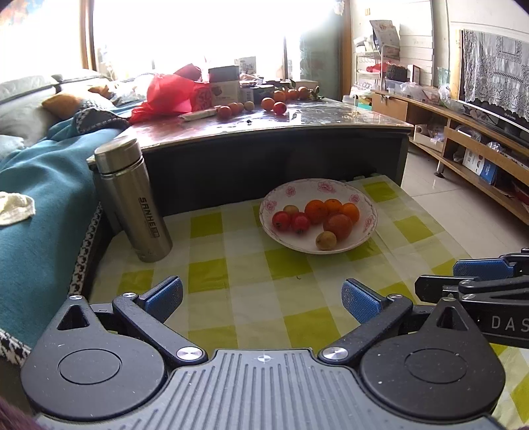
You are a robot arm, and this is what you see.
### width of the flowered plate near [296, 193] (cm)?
approx. 17.9 centimetres

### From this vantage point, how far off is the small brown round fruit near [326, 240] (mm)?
approx. 320 millimetres

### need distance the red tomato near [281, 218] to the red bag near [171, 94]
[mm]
approx. 472 millimetres

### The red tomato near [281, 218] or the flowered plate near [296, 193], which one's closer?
the red tomato

